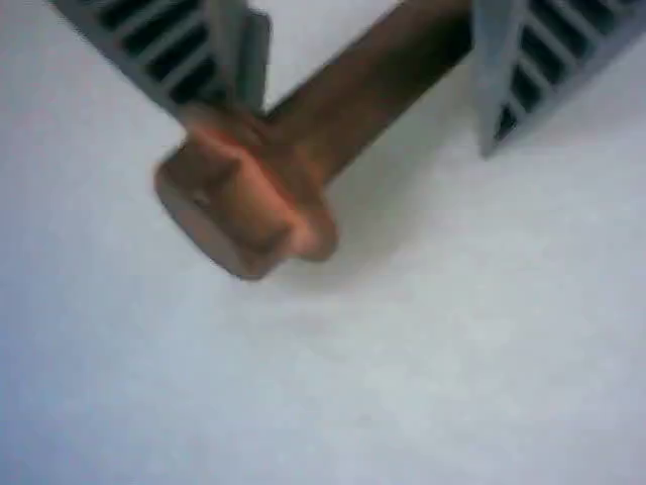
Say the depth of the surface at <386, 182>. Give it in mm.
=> 131
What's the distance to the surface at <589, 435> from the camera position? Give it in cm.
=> 18.1
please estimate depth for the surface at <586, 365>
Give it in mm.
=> 187
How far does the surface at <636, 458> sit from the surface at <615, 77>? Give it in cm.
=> 14.4
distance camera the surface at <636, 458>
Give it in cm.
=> 17.6
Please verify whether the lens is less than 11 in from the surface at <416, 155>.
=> Yes
